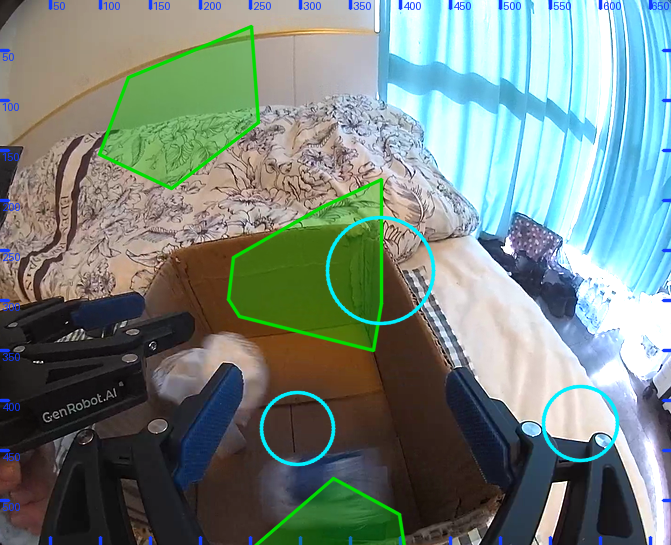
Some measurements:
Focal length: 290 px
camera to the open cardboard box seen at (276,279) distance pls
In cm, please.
~31.9 centimetres

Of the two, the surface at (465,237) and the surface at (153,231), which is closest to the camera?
the surface at (153,231)

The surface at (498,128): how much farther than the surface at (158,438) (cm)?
~111.0 centimetres

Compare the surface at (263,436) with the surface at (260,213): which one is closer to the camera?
the surface at (263,436)

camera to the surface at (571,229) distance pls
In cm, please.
~157.5 centimetres

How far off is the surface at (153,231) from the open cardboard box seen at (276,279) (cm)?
~33.0 centimetres

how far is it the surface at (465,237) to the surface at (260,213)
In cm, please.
~41.1 centimetres

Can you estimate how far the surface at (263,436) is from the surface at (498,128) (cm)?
~157.8 centimetres

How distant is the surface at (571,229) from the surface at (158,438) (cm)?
~235.7 centimetres

